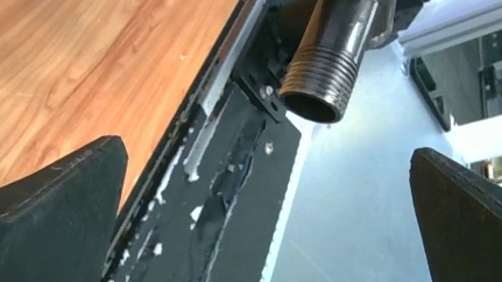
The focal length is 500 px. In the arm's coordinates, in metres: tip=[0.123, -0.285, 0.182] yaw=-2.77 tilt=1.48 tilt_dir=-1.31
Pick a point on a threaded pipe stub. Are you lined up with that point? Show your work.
Threaded pipe stub: at (337, 51)
Going straight down, the gripper lands at: (266, 153)
Gap right in the image: about -0.009 m (measured parallel to the ground, though from here the point appears right of the landing spot)
Gap up in the image: about 0.018 m
Image right, in the arm's axes = (cos(yaw), sin(yaw)) = (cos(-2.77), sin(-2.77)) = (-0.932, -0.363)
Image up, in the arm's axes = (-sin(yaw), cos(yaw)) = (0.363, -0.932)
Move = gap right * image right + gap up * image up = -0.009 * (-0.932, -0.363) + 0.018 * (0.363, -0.932) = (0.015, -0.014) m
Target = tip + move = (0.123, -0.285) + (0.015, -0.014) = (0.138, -0.299) m
Distance to move = sqrt(0.015^2 + (-0.014)^2) = 0.021 m
Lined up (within 0.02 m)? 0.021 >= 0.02, so no
